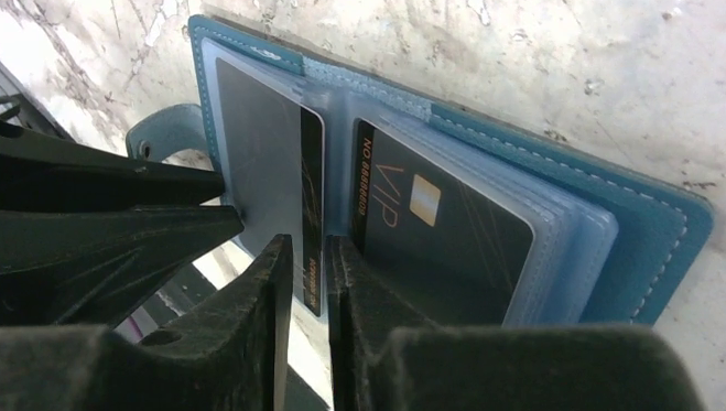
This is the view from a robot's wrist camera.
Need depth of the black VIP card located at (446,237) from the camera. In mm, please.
113mm or so.
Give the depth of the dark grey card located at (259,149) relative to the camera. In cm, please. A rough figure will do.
Estimated at 16cm.
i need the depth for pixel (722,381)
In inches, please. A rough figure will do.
4in.
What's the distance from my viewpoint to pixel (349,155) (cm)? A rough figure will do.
Estimated at 13cm.
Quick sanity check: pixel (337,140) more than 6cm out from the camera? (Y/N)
Y
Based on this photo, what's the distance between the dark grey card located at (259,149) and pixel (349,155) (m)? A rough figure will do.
That's roughly 0.04m.
